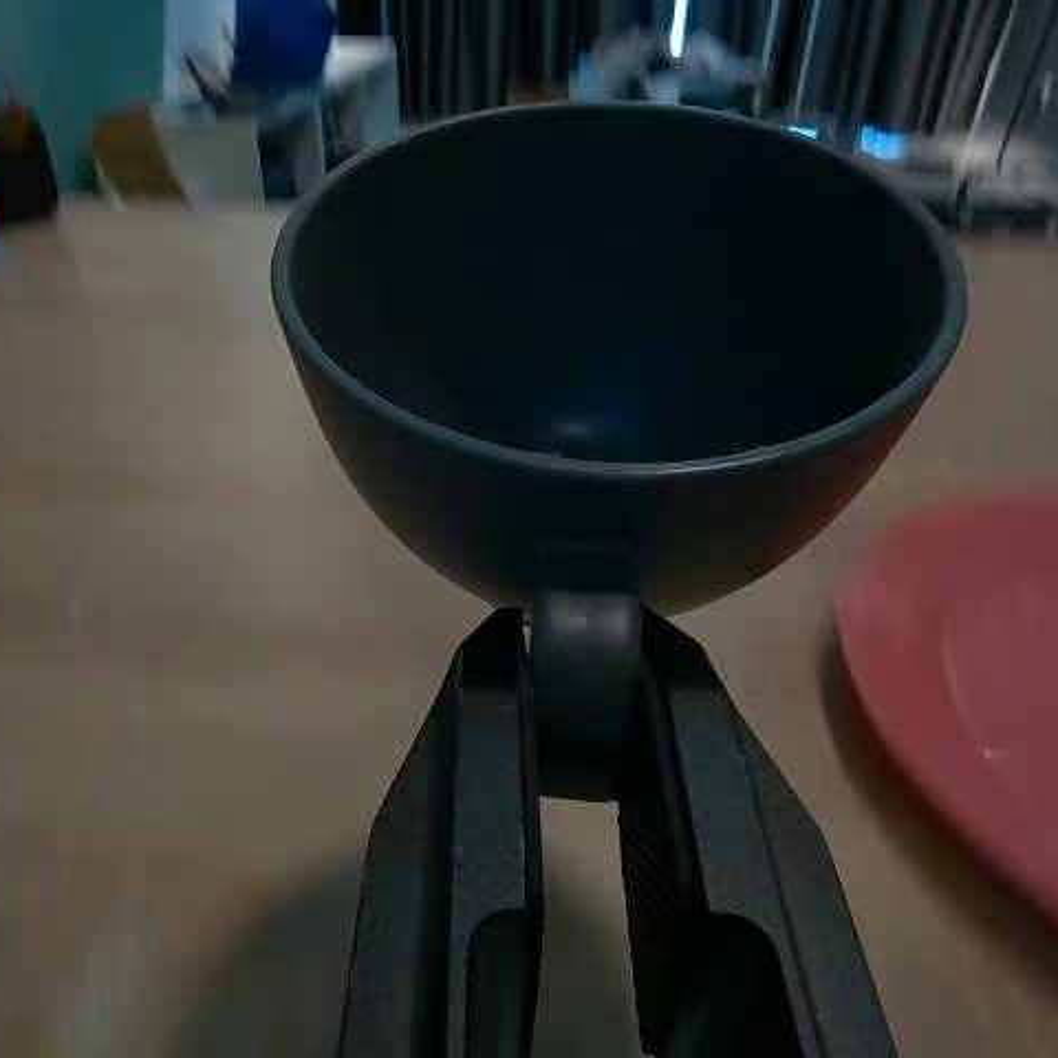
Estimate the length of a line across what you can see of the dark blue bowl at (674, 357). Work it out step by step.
Actual size ≈ 6.9 cm
Endpoints: (289, 342), (941, 369)
Apparent size = sqrt((941 - 289)^2 + (369 - 342)^2) = 653 px
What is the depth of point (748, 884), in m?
0.067
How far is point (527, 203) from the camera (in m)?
0.148
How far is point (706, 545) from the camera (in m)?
0.094
